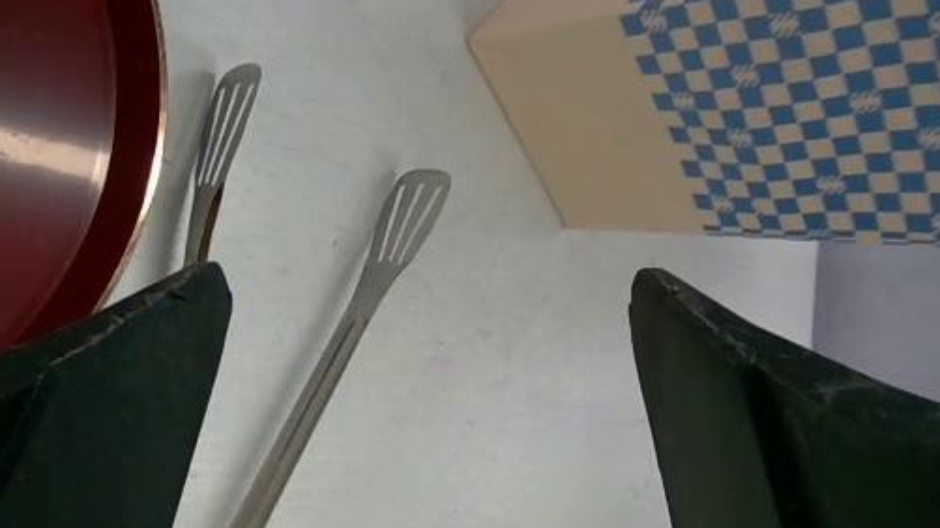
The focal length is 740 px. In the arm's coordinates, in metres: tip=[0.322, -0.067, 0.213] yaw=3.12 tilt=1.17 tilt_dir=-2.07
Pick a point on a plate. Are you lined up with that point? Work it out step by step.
Plate: at (14, 107)
Where the gripper would land if it went straight down: (93, 268)
Offset right in the image ≈ -0.025 m
Offset up in the image ≈ 0.058 m
Image right, in the arm's axes = (cos(yaw), sin(yaw)) = (cos(3.12), sin(3.12)) = (-1.000, 0.022)
Image up, in the arm's axes = (-sin(yaw), cos(yaw)) = (-0.022, -1.000)
Move = offset right × image right + offset up × image up = -0.025 × (-1.000, 0.022) + 0.058 × (-0.022, -1.000) = (0.024, -0.059) m
Target = tip + move = (0.322, -0.067) + (0.024, -0.059) = (0.346, -0.126) m
Distance to move = √(0.024² + (-0.059)²) = 0.064 m
Lined up (within 0.02 m)? 0.064 ≥ 0.02, so no
